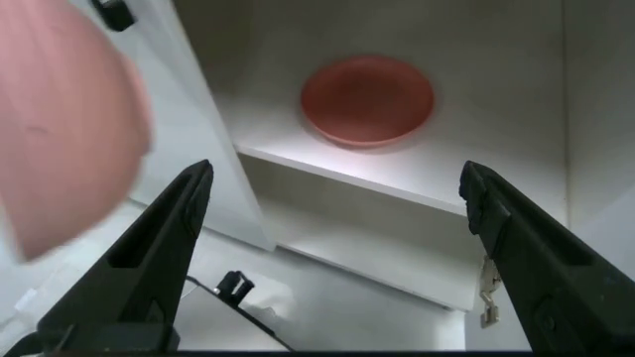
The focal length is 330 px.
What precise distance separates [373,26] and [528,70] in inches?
8.71

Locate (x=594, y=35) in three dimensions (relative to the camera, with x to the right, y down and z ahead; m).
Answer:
(0.317, -0.166, 0.363)

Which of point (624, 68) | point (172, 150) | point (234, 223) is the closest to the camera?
point (624, 68)

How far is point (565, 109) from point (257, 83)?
1.222 feet

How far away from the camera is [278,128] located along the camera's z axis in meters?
0.398

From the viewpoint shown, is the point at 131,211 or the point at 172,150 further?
the point at 131,211

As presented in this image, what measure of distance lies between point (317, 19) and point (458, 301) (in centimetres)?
50.9

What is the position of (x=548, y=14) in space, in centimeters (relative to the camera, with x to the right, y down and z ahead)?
(33.0, -23.7, 45.3)

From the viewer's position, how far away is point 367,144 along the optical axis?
1.163ft

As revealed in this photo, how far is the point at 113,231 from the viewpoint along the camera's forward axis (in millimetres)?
819

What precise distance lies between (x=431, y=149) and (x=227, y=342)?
54.2cm

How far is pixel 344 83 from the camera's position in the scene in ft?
1.318

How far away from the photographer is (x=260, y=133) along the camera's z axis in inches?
15.59

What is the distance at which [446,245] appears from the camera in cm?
56.9

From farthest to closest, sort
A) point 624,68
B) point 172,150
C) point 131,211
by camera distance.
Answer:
point 131,211 → point 172,150 → point 624,68

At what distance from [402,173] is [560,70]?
0.248m

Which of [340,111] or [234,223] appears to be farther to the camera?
[234,223]

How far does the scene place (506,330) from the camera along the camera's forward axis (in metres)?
0.401

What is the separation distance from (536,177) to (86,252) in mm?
934

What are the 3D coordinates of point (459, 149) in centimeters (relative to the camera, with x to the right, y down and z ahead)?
(15.6, -3.5, 34.9)

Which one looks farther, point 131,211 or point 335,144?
point 131,211

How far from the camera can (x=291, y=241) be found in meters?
0.622

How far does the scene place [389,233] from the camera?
0.599 meters
